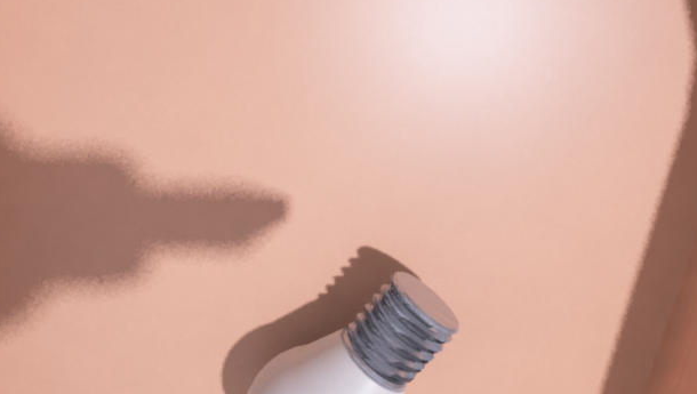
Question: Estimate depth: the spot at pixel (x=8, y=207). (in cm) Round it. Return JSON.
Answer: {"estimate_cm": 18}

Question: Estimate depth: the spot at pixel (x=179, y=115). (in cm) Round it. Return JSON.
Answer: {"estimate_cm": 18}

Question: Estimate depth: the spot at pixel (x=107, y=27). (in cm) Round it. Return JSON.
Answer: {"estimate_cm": 17}

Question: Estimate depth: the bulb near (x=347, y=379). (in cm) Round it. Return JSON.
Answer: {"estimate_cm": 17}

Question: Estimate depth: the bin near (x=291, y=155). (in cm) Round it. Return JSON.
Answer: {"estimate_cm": 19}

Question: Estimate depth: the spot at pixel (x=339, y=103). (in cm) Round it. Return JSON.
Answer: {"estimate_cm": 18}

